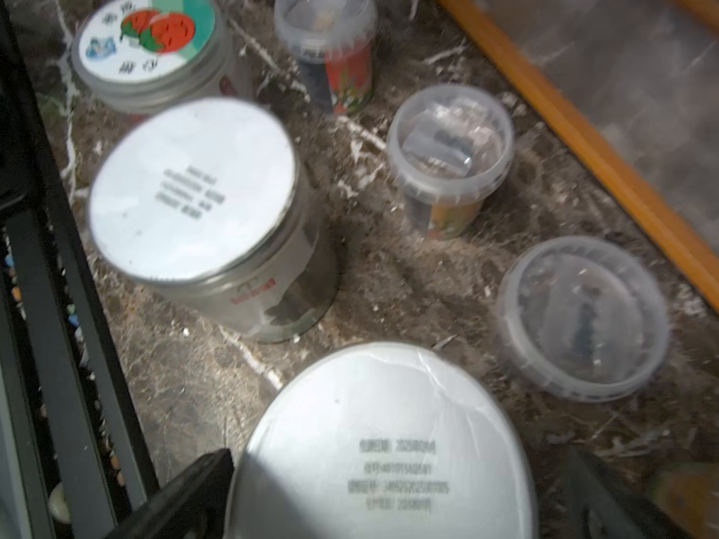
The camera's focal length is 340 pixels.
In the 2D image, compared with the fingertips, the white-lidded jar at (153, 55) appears higher.
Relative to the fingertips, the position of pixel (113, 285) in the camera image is higher.
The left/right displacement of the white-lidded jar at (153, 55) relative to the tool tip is 13.3 cm left.
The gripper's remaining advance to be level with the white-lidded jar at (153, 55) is 15.1 cm.
